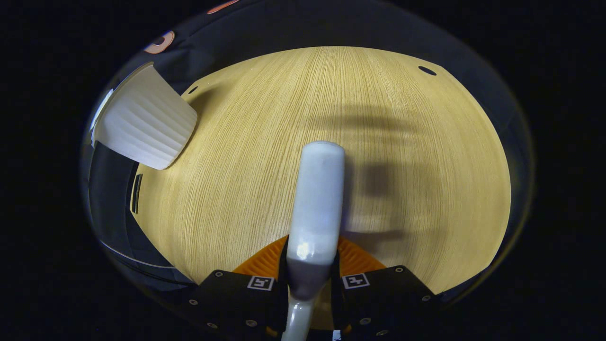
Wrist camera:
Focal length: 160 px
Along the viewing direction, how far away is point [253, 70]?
11.5 in

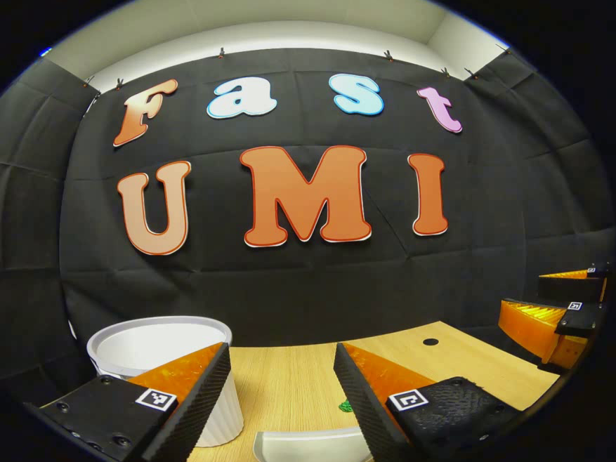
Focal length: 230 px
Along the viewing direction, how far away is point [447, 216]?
25.3 in

